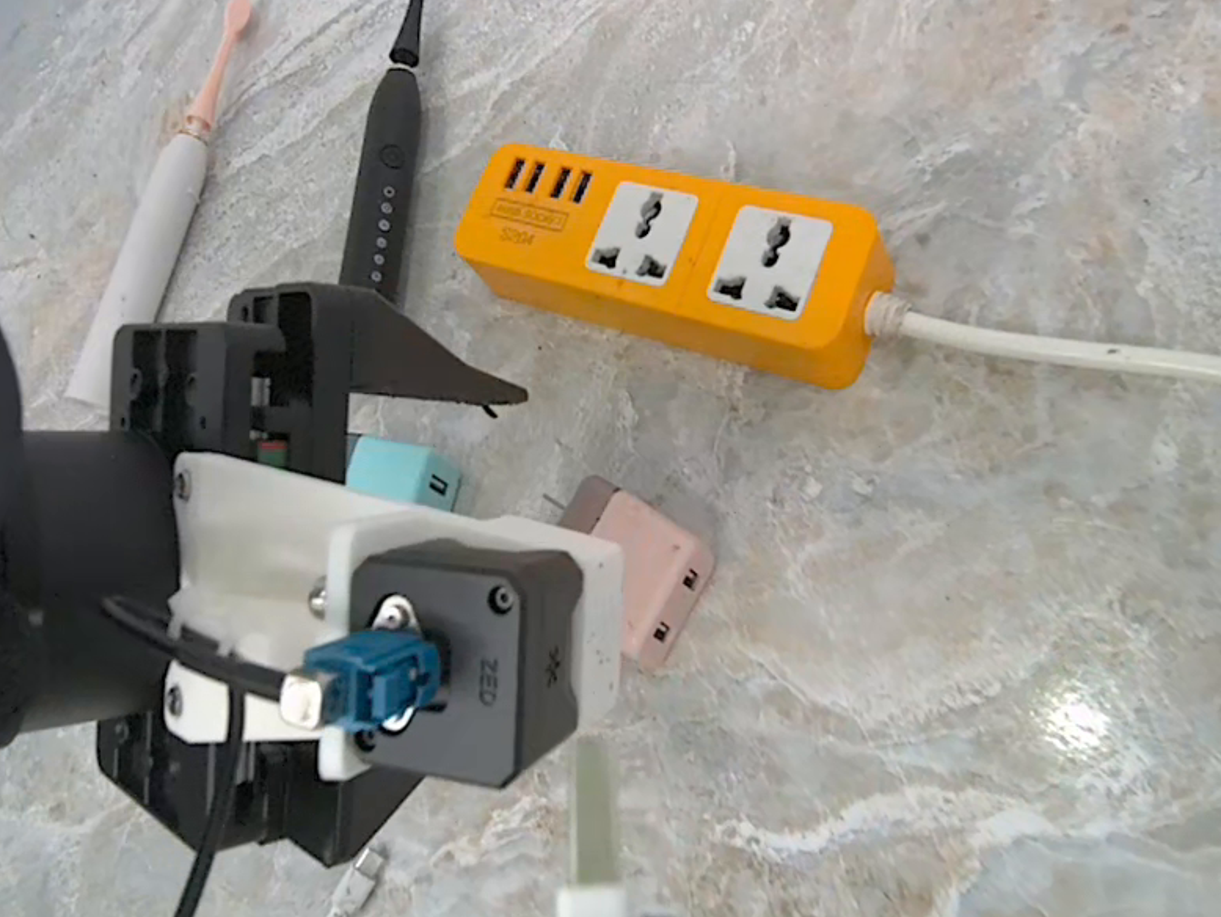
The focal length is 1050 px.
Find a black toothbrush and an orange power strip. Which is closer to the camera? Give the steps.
Black toothbrush: at (399, 101), depth ~ 46.5 cm
Orange power strip: at (733, 272), depth ~ 35.0 cm
Depths: 35.0 < 46.5
Closer to the camera: orange power strip
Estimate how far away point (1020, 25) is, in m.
0.38
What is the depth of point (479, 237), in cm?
39.9
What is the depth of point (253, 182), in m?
0.51
